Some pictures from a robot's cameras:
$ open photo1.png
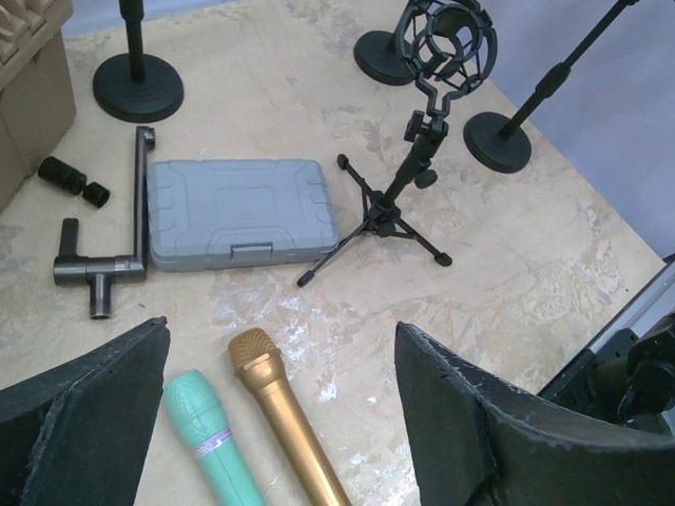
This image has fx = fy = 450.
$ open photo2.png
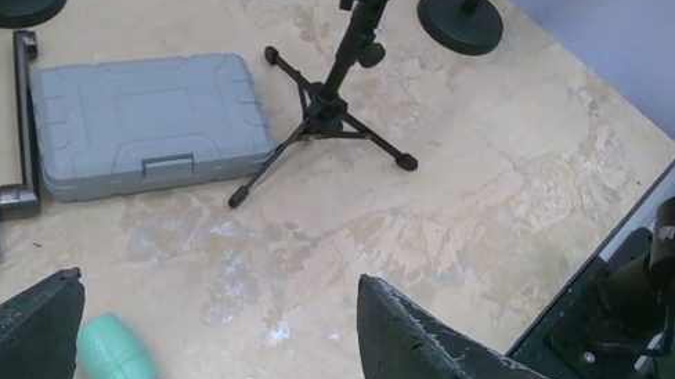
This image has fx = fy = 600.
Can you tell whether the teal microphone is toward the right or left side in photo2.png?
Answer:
left
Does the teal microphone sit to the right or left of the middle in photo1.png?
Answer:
left
